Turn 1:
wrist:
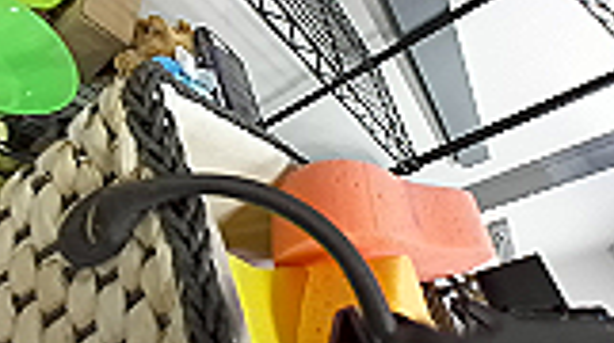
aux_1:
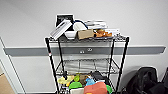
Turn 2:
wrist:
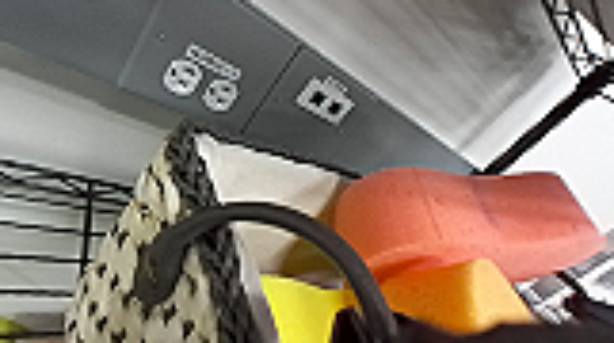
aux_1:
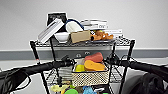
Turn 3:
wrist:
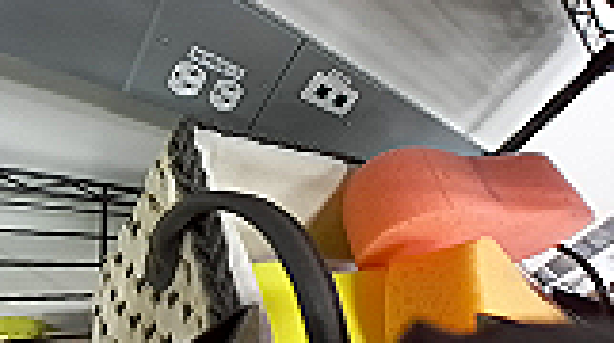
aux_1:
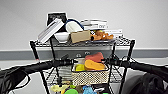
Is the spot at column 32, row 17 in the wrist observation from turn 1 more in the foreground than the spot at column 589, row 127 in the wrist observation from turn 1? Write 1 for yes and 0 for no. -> 1
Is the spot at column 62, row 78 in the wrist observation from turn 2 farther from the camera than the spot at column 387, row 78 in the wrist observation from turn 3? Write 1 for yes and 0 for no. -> 0
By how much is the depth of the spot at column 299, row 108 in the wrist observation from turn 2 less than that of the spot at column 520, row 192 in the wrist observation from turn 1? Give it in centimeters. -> 165
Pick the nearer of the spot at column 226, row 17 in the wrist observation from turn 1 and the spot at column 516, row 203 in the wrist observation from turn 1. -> spot at column 226, row 17 in the wrist observation from turn 1
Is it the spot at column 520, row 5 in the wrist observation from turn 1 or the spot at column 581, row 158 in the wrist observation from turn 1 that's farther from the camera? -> spot at column 581, row 158 in the wrist observation from turn 1
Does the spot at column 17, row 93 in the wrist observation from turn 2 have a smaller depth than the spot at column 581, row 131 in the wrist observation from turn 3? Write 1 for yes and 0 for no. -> 1
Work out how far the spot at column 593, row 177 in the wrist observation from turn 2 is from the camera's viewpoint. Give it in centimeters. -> 89
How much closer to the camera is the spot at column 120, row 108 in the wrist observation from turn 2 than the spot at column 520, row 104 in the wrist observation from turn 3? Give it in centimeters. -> 27
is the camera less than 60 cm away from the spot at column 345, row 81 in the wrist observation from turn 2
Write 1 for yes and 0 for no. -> 1
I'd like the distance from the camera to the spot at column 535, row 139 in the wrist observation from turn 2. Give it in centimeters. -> 56
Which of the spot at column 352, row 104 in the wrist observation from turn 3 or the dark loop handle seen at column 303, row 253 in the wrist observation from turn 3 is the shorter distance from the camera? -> dark loop handle seen at column 303, row 253 in the wrist observation from turn 3
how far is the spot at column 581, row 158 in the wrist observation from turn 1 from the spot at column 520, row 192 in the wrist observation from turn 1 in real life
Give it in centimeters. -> 36
